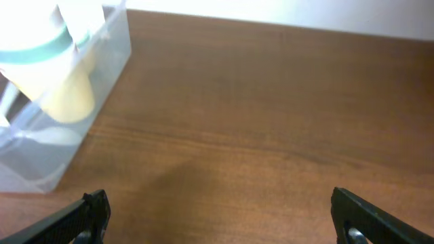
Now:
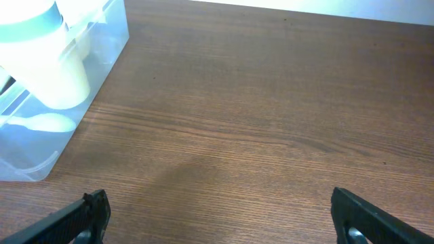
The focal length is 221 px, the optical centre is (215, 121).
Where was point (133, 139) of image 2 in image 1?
[136, 152]
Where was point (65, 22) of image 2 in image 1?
[74, 43]
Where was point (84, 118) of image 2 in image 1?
[89, 132]
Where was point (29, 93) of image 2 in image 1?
[41, 110]
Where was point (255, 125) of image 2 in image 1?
[252, 138]
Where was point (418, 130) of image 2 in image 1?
[407, 143]
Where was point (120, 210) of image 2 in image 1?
[121, 219]
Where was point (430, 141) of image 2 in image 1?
[418, 154]
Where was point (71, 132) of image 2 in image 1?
[77, 145]
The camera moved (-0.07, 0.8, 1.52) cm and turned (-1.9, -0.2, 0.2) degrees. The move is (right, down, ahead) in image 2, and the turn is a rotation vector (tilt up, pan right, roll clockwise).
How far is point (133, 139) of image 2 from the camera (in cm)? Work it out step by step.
In image 1: (136, 152)
Lens distortion: small
With the camera's turn undone = (136, 152) rotated by (1.9, 0.2, -0.2) degrees = (137, 145)
Shift in y = 145 - 139 = 6 px, too small to triangulate
Depth ~ 26.3 cm
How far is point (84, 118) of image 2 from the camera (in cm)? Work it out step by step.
In image 1: (89, 132)
Lens distortion: small
With the camera's turn undone = (89, 132) rotated by (1.9, 0.2, -0.2) degrees = (90, 125)
Shift in y = 125 - 118 = 7 px, too small to triangulate
Depth ~ 27.8 cm
